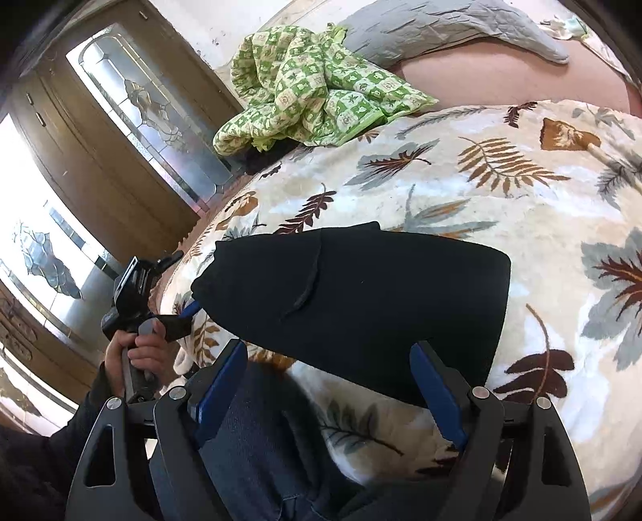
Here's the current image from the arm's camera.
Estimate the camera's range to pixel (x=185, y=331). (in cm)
Roughly 35.3 cm
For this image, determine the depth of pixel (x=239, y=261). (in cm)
Roughly 31.9 cm
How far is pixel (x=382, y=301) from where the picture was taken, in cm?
Roughly 18.3 cm
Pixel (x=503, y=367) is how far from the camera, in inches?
Roughly 4.8 in
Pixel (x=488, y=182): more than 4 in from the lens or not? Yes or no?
Yes
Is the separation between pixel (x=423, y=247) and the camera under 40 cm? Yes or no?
Yes
